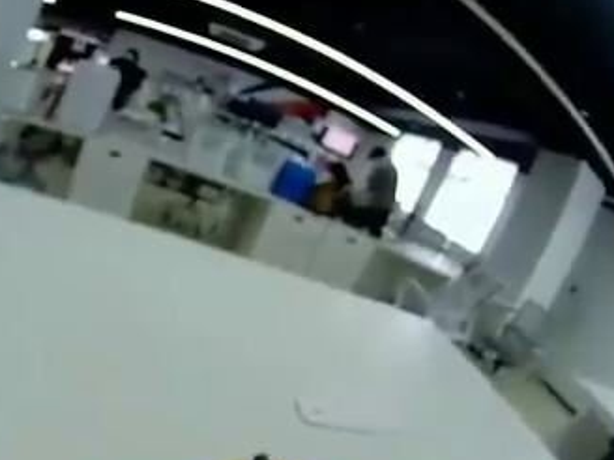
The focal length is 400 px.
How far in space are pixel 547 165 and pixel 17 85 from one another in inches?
198.39

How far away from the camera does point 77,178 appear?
1.981 meters

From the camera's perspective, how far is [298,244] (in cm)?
251.4

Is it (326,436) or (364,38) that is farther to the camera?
(364,38)

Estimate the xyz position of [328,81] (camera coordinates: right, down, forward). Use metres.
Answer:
(0.445, -2.743, 6.964)

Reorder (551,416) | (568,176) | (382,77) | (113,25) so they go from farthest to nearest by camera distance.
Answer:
1. (113,25)
2. (382,77)
3. (568,176)
4. (551,416)

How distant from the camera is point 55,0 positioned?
5.324 meters

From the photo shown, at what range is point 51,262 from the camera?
0.584 meters

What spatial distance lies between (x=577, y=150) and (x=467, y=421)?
447.2 cm

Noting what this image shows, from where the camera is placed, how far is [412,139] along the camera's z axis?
7.336 m

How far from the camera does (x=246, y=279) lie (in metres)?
0.928

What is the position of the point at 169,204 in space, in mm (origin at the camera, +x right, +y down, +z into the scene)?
(-1469, -301, 4118)

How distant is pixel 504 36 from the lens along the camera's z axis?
2561 millimetres

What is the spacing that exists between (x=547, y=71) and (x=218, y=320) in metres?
3.406

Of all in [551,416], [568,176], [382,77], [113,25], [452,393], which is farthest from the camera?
[113,25]

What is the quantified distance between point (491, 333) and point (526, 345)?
383 mm

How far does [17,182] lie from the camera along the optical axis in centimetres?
190.1

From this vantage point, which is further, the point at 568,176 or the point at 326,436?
the point at 568,176

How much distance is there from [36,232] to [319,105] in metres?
6.892

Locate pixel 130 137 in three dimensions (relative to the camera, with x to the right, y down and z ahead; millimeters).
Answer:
(-1088, -620, 2295)

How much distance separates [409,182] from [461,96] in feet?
9.610

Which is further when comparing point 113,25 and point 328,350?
point 113,25

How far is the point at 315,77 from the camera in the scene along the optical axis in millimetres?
6963
